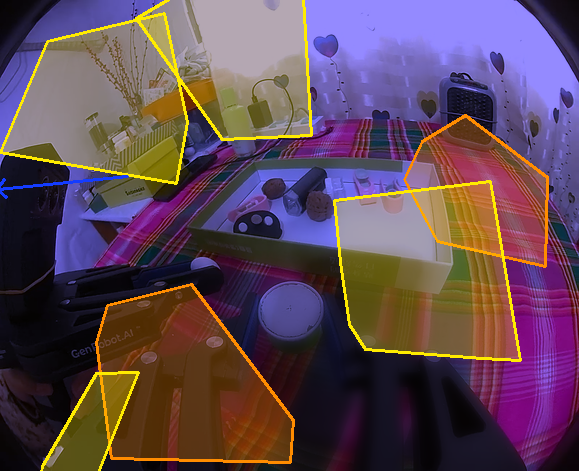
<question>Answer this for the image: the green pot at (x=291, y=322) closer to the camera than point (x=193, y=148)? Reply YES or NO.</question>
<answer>YES</answer>
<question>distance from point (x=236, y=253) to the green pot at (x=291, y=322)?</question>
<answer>5 inches</answer>
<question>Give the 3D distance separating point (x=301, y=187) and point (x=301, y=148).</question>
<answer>7 inches</answer>
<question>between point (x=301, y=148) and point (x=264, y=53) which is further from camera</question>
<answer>Point (x=264, y=53)</answer>
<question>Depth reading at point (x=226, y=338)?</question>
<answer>3 inches</answer>
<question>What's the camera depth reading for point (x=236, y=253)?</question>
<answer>8 inches</answer>
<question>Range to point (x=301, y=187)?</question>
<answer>9 inches</answer>
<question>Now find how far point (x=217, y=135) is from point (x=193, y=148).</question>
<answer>4 inches</answer>
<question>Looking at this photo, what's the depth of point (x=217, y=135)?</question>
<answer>25 inches</answer>
